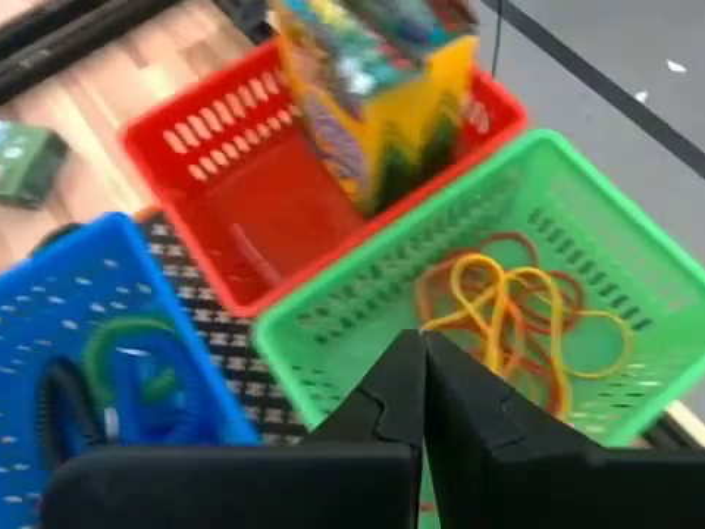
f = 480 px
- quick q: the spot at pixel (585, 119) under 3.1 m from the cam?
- Yes.
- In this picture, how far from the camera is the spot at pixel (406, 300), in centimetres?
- About 23.0 cm.
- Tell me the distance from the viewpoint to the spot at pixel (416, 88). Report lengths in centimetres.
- About 17.1 cm.
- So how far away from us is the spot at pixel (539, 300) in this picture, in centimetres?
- About 22.3 cm.
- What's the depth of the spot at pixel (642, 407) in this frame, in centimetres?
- About 15.6 cm.
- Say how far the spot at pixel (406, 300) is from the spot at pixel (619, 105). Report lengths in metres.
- About 1.519 m.
